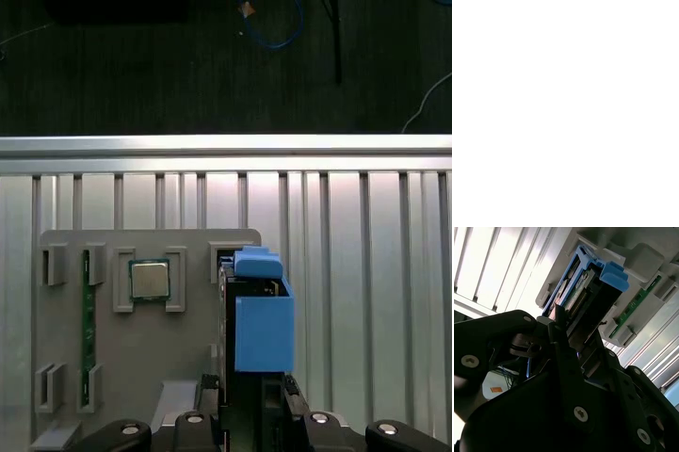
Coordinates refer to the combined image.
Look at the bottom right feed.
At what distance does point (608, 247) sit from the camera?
0.29 m

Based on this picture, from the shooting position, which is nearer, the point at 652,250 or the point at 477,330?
the point at 477,330

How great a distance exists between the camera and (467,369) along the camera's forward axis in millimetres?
65

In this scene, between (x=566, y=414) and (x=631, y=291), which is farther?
(x=631, y=291)

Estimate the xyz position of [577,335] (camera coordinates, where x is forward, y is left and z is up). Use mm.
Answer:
(140, -9, 3)

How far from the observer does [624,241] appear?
0.964ft

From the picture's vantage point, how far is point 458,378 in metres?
0.06

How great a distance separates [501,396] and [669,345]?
41.7 cm

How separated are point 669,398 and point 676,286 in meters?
0.26

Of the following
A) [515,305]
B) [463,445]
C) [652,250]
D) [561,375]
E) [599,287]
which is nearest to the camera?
[463,445]

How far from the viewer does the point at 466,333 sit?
0.08m

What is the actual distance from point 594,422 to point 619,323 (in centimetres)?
29.9

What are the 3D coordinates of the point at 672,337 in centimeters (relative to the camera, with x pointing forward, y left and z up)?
(39.4, -22.1, 0.3)

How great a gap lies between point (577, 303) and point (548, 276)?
0.663 feet

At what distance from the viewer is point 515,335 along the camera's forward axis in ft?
0.34

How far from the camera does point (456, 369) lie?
0.205 ft

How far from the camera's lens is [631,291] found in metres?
0.33
